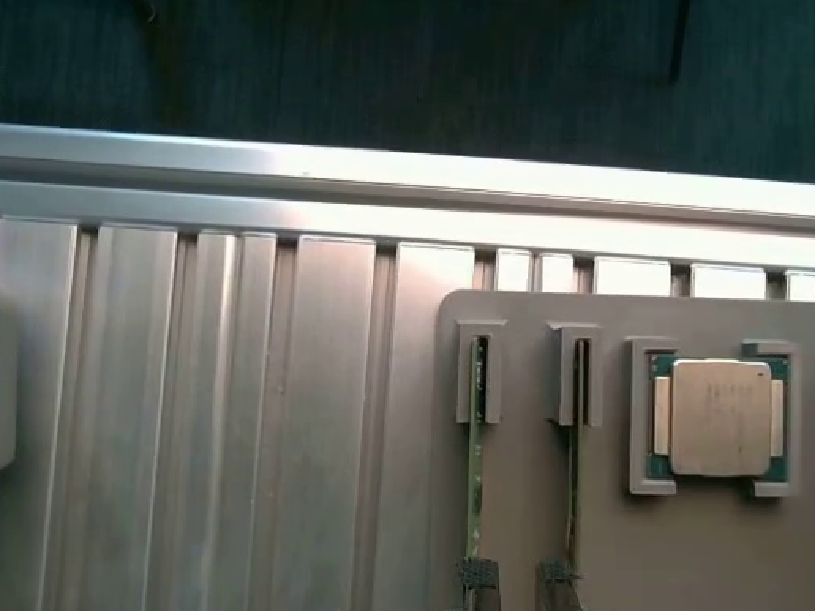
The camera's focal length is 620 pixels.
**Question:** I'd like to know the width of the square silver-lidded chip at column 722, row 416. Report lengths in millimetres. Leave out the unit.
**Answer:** 38

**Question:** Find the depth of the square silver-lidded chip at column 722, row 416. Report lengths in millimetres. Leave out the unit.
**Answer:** 230

